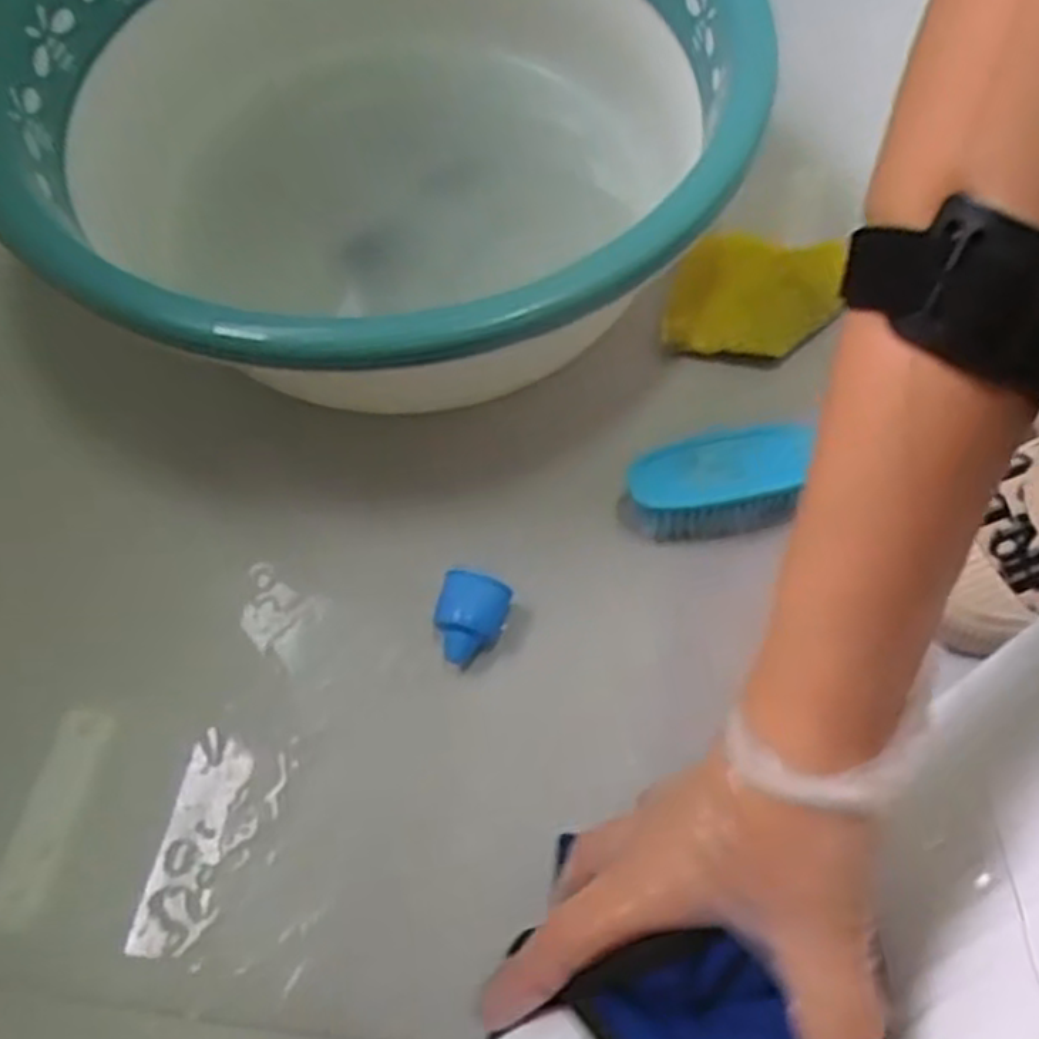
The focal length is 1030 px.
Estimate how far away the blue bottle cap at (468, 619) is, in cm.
47.8
